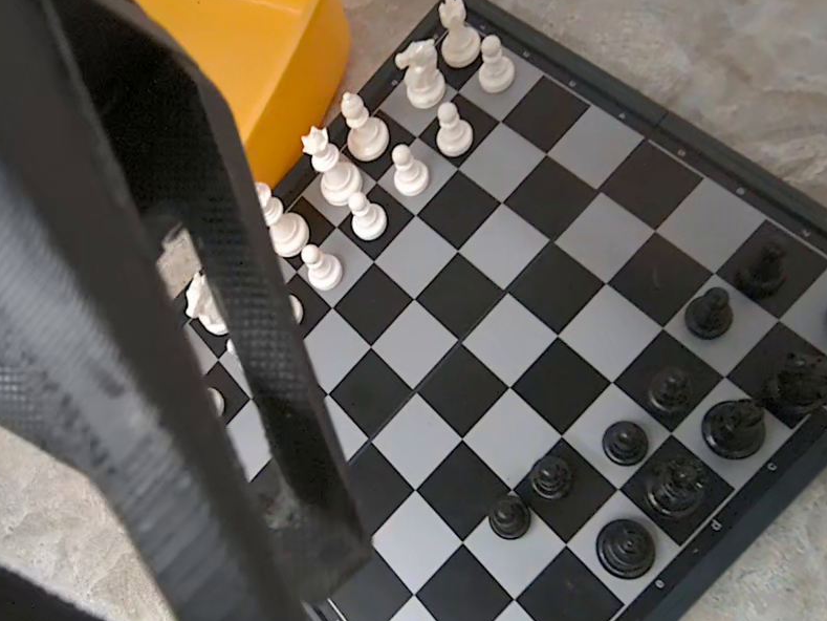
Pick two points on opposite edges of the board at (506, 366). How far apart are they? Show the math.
True span ~ 24.6 cm
Edges: (298, 166), (720, 572)
Span in pixels = sqrt((720 - 298)**2 + (572 - 166)**2) = 586 px
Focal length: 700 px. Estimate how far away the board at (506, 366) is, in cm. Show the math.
Distance = focal length * true span / span in pixels = 700 * 24.6 / 586 = 29.4 cm
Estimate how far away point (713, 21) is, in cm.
32.1
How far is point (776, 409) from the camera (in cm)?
25.2
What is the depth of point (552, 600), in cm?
26.3
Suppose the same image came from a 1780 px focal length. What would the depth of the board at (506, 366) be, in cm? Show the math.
Distance = focal length * true span / span in pixels = 1780 * 24.6 / 586 = 74.7 cm
